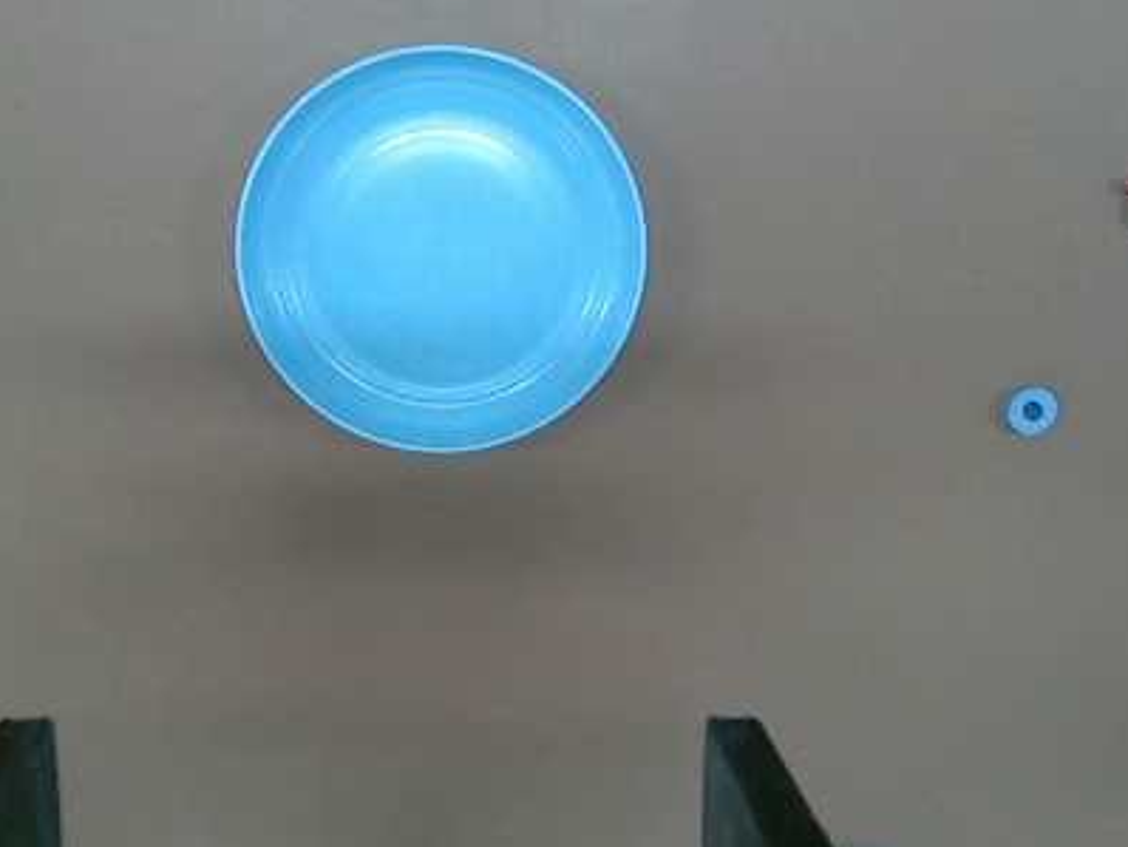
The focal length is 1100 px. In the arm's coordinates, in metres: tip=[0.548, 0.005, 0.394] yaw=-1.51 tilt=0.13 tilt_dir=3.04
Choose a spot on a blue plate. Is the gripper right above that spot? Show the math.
Blue plate: pixel (440, 222)
Where the gripper would land: (449, 279)
Offset right in the image ≈ -0.003 m
Offset up in the image ≈ 0.028 m
Image right, in the arm's axes = (cos(yaw), sin(yaw)) = (cos(-1.51), sin(-1.51)) = (0.061, -0.998)
Image up, in the arm's axes = (-sin(yaw), cos(yaw)) = (0.998, 0.061)
Move = offset right × image right + offset up × image up = -0.003 × (0.061, -0.998) + 0.028 × (0.998, 0.061) = (0.028, 0.005) m
Target = tip + move = (0.548, 0.005) + (0.028, 0.005) = (0.576, 0.010) m
Length of the move = √(0.028² + 0.005²) = 0.028 m
Lined up (within 0.02 m)? 0.028 ≥ 0.02, so no
